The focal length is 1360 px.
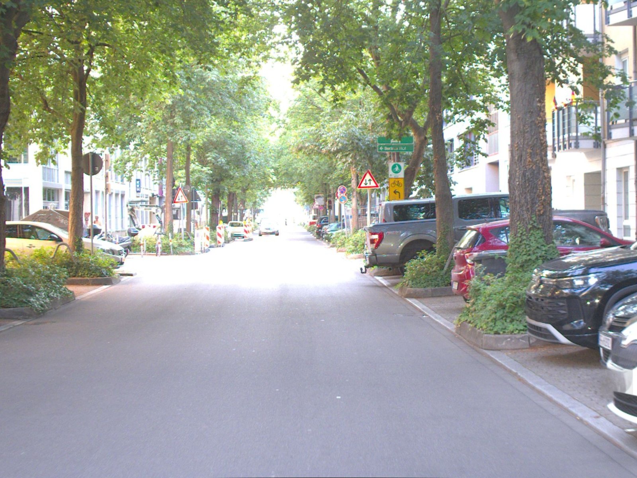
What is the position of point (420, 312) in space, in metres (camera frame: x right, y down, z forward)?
(1.70, 1.22, 22.79)

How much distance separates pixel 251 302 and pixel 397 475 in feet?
56.0

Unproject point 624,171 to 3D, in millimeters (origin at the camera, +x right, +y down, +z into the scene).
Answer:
(8406, -1857, 37482)

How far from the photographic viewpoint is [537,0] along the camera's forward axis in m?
16.4

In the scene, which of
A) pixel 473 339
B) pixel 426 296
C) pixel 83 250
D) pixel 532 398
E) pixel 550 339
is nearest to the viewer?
pixel 532 398

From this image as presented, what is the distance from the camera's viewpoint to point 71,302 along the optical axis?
83.6ft

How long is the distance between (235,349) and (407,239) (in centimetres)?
1571

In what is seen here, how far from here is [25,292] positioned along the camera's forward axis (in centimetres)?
2331

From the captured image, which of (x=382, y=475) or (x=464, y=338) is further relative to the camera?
(x=464, y=338)

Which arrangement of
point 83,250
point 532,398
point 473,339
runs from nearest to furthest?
point 532,398 < point 473,339 < point 83,250

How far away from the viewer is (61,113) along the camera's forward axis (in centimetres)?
3713

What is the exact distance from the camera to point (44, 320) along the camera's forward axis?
888 inches

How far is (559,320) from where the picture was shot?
13906 mm

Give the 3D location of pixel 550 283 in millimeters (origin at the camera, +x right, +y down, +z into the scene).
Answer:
(2399, 457, 14083)

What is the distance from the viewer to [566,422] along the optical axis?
34.5ft

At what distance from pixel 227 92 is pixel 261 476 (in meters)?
52.3

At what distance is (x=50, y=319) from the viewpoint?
2273 centimetres

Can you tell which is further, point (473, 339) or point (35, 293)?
point (35, 293)

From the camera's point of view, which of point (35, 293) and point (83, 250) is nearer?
point (35, 293)

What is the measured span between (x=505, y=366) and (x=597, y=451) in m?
5.30

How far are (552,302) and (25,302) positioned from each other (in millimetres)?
11194

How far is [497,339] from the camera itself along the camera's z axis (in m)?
15.9

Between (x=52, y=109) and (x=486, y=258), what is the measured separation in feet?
68.7
